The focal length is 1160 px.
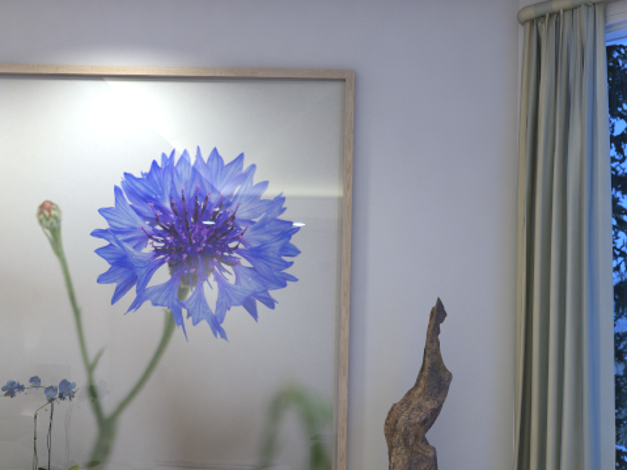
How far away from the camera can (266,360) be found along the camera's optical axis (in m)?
4.02

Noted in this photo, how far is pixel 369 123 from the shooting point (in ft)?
13.5

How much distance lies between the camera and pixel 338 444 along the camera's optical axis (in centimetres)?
395

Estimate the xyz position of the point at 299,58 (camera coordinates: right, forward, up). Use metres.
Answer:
(-0.05, 4.16, 0.62)

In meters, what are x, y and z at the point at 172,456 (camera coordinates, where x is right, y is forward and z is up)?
(-0.49, 4.01, -0.76)

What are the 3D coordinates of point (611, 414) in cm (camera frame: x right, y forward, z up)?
(96, 364, -57)

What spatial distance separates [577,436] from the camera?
3.67m

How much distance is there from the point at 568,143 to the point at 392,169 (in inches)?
25.2

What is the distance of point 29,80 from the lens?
4218 mm

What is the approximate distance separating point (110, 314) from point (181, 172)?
555 millimetres

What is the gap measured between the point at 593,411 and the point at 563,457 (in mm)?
180

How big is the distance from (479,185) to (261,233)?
2.57 ft

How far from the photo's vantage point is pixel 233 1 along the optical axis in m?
4.20

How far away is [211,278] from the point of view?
408cm

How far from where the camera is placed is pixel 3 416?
4080 millimetres

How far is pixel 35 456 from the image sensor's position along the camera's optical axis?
3.87 meters

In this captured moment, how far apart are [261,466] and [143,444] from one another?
0.42 meters

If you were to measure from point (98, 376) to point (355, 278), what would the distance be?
95cm
